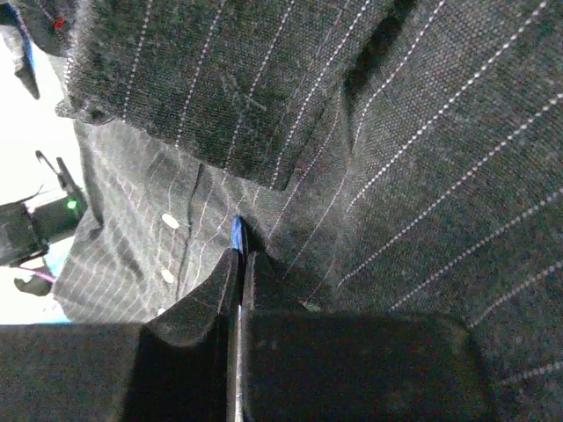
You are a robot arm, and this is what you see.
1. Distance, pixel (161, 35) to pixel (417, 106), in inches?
I get 2.6 inches.
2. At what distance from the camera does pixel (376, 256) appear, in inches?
Estimated at 4.0 inches.
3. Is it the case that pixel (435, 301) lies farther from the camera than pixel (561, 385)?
yes
